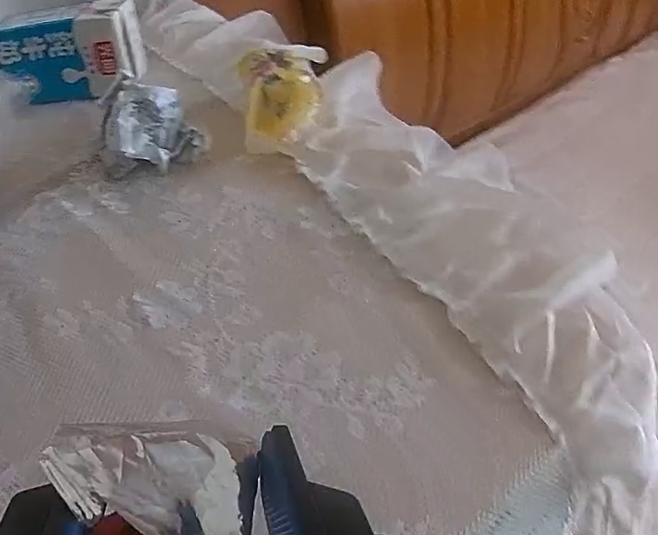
### How far are the spot at pixel (312, 185) and the carton near (60, 55) from each other?
20.5 cm.

### Less than 10 cm between the lens and the spot at pixel (312, 185)? Write 1 for yes and 0 for no.
0

### Need depth of the carton near (60, 55) from the camera.
34.9 cm.

### Looking at this photo, is the spot at pixel (327, 368) farther from the camera than the spot at pixel (329, 8)? Write 1 for yes and 0 for no.
0

### Tell me how far into the scene the spot at pixel (419, 300) sits, measured from the camera.
27.1 cm.

